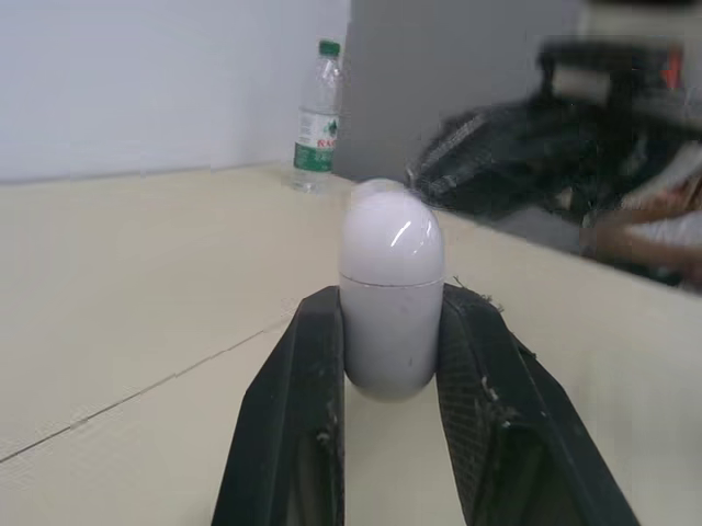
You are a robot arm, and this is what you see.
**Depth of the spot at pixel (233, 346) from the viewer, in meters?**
0.289 meters.

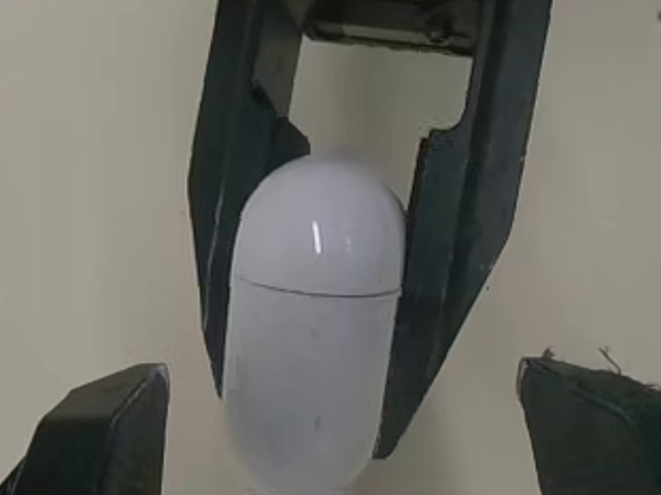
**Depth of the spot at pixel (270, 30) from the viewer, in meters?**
0.139 meters.

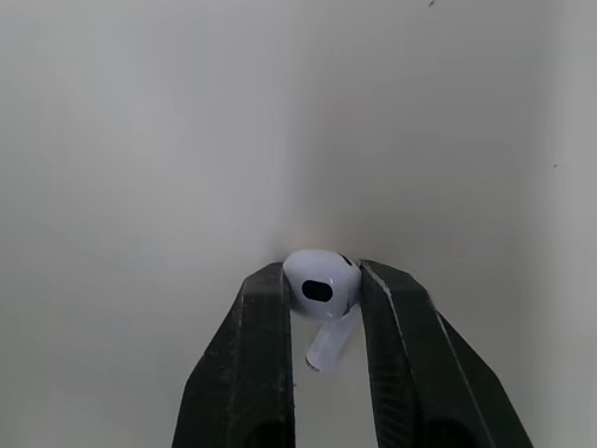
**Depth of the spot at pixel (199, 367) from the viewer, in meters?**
0.068 meters.

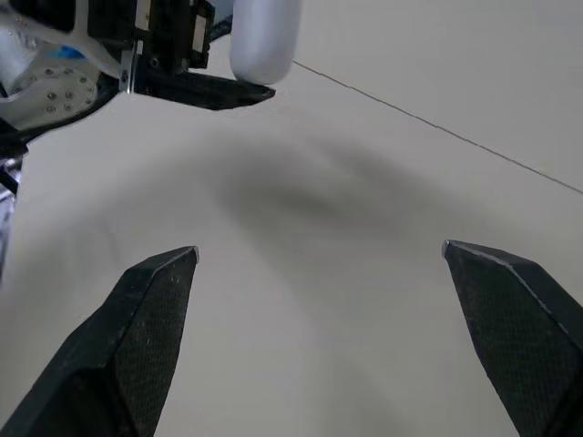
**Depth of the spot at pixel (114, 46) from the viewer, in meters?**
0.182 meters.

